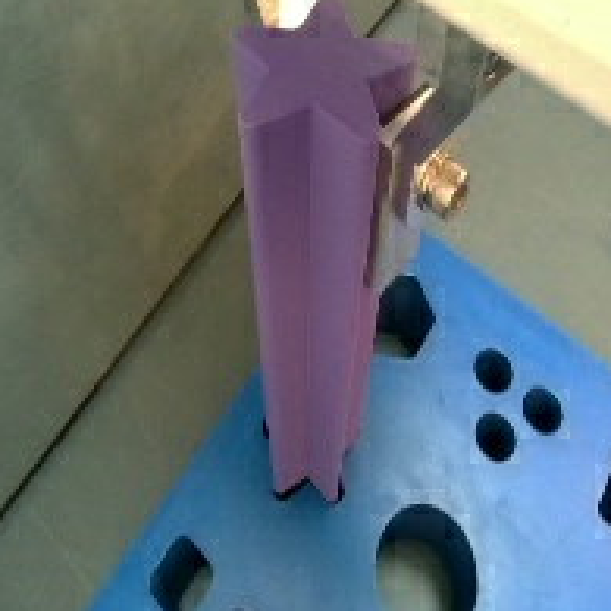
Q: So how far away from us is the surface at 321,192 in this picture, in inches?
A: 4.9 in.
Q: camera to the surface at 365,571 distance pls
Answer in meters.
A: 0.208 m.
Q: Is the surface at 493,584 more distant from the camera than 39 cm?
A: No.
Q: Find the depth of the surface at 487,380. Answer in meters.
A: 0.260 m.
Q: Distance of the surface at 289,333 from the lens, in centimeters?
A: 16.2 cm.
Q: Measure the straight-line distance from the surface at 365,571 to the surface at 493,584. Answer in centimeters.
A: 5.4 cm.
